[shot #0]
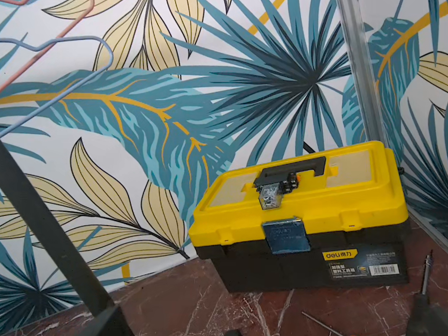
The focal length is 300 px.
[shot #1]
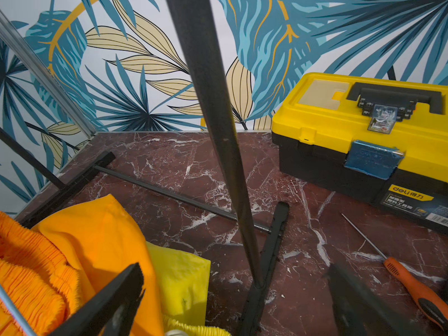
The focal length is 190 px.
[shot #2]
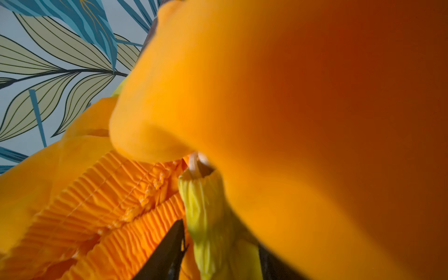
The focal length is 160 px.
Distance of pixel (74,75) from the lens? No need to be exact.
About 40 cm
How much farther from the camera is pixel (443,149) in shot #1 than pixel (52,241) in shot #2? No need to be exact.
14 cm
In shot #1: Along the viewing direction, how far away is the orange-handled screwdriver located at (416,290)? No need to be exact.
About 27 cm
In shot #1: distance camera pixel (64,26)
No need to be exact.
About 55 cm
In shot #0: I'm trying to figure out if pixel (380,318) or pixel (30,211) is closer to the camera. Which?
Pixel (30,211)
